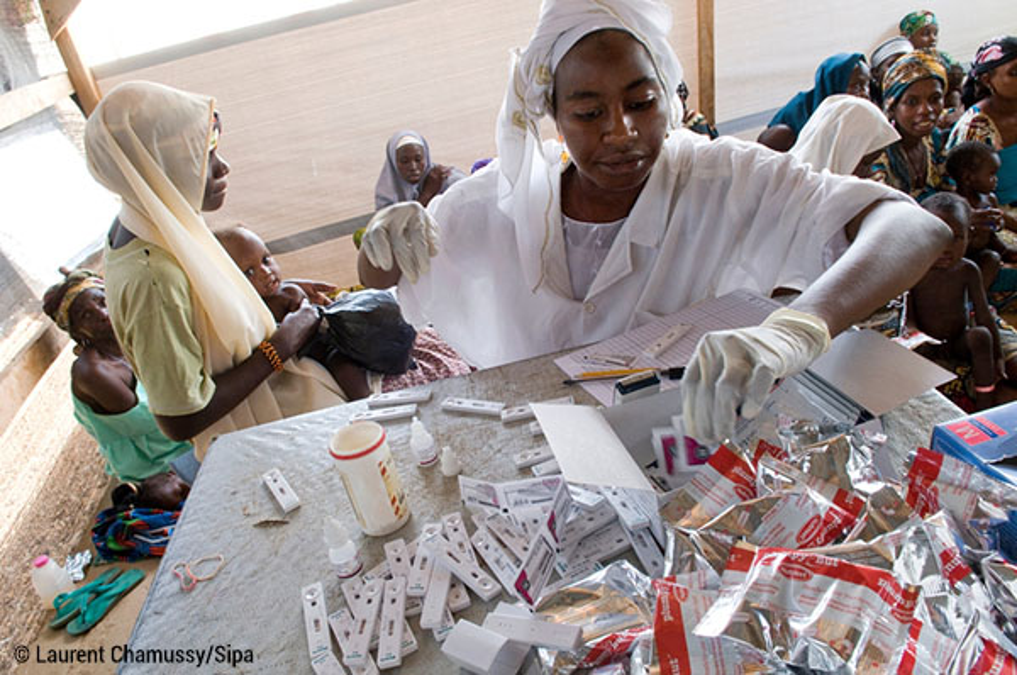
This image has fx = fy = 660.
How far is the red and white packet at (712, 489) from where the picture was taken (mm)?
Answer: 508 millimetres
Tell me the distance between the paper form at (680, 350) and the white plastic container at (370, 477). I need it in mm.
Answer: 381 millimetres
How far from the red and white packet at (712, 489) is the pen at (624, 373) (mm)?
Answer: 256 millimetres
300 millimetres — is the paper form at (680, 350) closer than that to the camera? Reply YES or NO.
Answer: NO
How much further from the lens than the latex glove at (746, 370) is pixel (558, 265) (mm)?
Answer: 414 millimetres
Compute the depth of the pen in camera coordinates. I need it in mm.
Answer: 752 millimetres
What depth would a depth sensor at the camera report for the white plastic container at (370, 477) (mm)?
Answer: 600 millimetres
